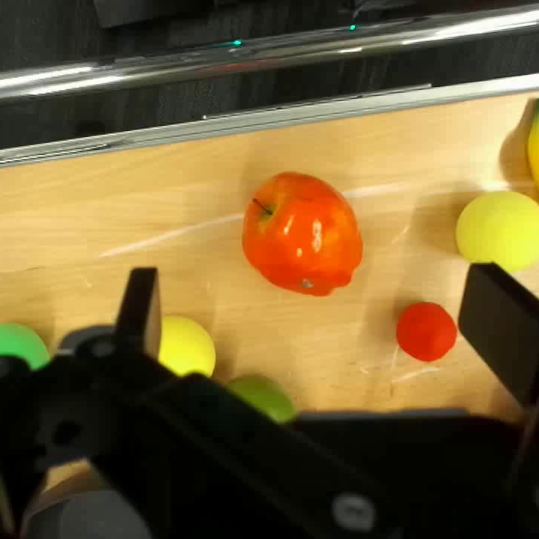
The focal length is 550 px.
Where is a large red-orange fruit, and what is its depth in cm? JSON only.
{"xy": [302, 234], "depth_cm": 33.9}
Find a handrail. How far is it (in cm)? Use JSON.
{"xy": [230, 60], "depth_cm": 40.6}
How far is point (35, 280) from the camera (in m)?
0.407
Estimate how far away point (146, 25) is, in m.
1.063
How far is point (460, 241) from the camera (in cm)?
40.9
